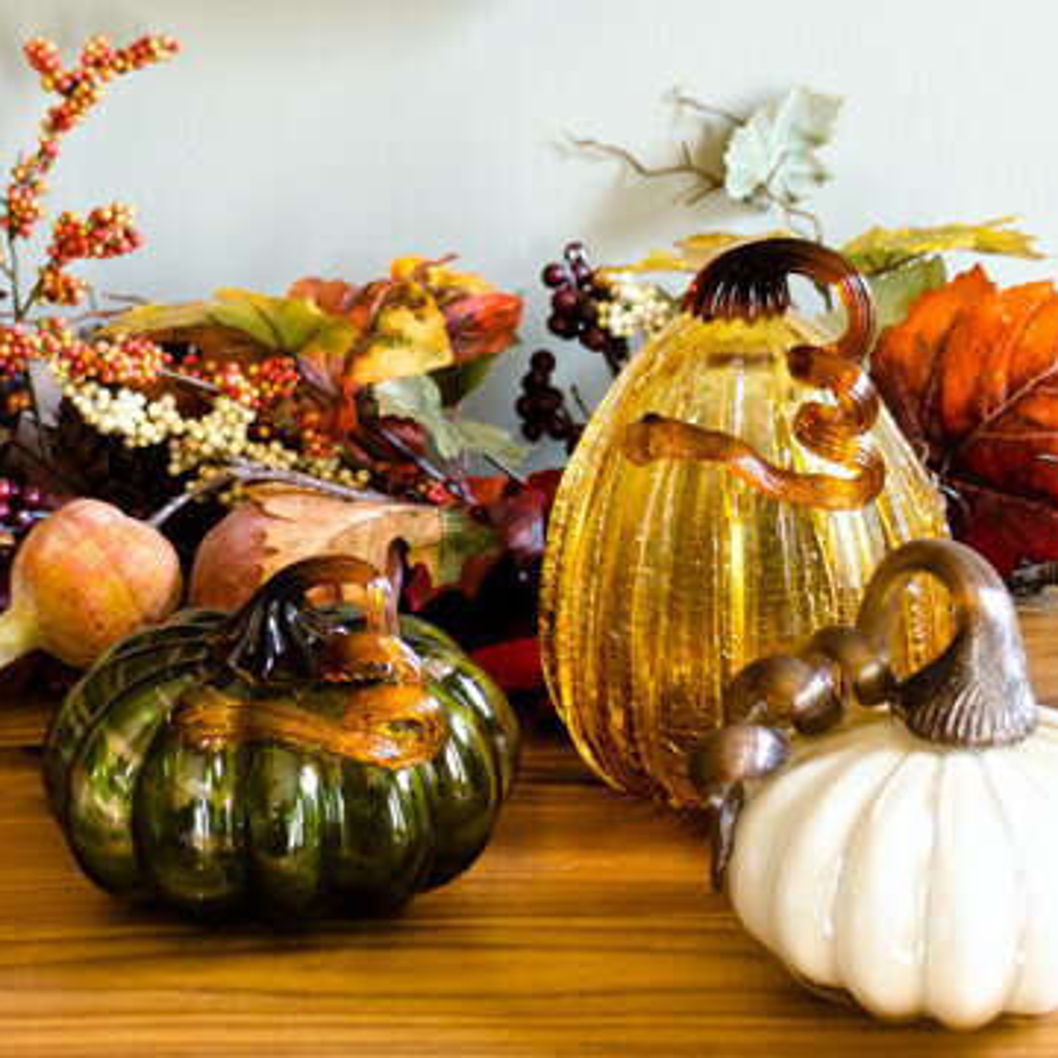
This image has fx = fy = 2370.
> How far away does the brown pumpkin stem near [868, 677] sit from the point where this was shot? (Unit: centimetres) Number only.
78.4
> Is it the amber glass pumpkin near [724, 515] or the white ceramic pumpkin near [938, 824] that's farther from the camera?
amber glass pumpkin
> I'd like the distance from the camera to the red berry sprig near [42, 163]. (Unit: centimetres) Number only.
108.5
> How far away does the green glass pumpkin near [280, 756] sit from the point where this was shot? (Unit: centimetres) Number only.
80.4
> Depth of the point at [365, 812] from the viewer? (Unit: centimetres) Number only.
80.7
> Distance of the point at [1021, 897] from camera < 100 cm?
yes
